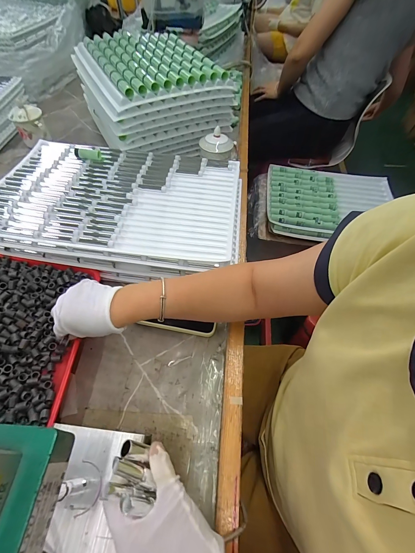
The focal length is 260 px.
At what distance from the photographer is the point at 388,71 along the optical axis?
1.00 metres

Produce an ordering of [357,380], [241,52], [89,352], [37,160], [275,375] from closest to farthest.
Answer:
[357,380] → [89,352] → [275,375] → [37,160] → [241,52]

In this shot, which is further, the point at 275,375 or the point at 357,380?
the point at 275,375

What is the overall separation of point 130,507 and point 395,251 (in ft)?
1.03

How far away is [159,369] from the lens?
1.408 ft

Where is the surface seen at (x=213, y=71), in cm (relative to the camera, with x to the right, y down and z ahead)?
(1.4, -48.4, 61.1)

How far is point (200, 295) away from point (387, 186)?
995mm

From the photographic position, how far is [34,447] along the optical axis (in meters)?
0.15

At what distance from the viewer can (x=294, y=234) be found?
0.86 metres

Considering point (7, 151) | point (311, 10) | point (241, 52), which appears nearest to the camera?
point (7, 151)

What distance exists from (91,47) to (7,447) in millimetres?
910

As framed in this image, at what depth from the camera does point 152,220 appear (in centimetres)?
50.6

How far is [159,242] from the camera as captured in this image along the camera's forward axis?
0.47 meters

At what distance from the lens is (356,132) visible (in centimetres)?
110.9

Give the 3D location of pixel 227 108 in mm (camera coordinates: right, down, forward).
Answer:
(52, -434, 667)

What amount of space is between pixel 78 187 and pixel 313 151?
1.11 meters

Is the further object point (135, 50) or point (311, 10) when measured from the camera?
point (311, 10)

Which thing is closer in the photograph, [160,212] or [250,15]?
[160,212]

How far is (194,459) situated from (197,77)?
75.3 centimetres

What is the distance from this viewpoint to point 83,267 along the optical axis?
48.3 cm

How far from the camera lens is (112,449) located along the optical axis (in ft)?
1.06

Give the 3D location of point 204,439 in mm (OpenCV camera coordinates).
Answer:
(-4, 236, 374)

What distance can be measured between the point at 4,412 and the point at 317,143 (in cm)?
137.7
